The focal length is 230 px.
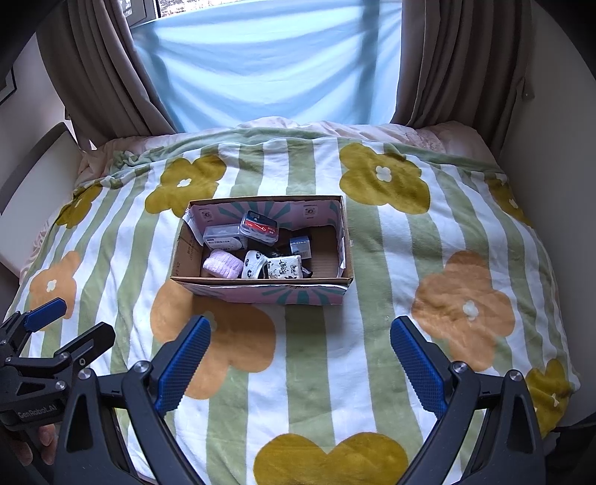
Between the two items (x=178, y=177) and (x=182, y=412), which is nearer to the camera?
(x=182, y=412)

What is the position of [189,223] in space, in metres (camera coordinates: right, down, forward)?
(-0.198, -0.043, 0.377)

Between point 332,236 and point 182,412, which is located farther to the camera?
point 332,236

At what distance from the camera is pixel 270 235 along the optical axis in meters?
0.407

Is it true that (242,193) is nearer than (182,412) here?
No

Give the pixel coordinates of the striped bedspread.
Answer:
[373, 336]

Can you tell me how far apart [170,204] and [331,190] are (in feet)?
1.272

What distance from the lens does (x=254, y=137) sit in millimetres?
584

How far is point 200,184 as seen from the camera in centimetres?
52.5

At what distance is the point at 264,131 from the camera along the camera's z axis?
0.584m

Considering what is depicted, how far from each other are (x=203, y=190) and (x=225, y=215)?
16.4 cm

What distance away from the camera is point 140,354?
292 mm

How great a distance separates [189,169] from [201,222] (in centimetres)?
24.9

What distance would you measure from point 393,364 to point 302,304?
0.187m

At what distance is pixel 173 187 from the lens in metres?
0.523

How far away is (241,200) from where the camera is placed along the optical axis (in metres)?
0.378

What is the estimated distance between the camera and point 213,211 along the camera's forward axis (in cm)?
39.2

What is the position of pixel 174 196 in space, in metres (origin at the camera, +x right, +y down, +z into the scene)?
(-0.311, -0.127, 0.500)
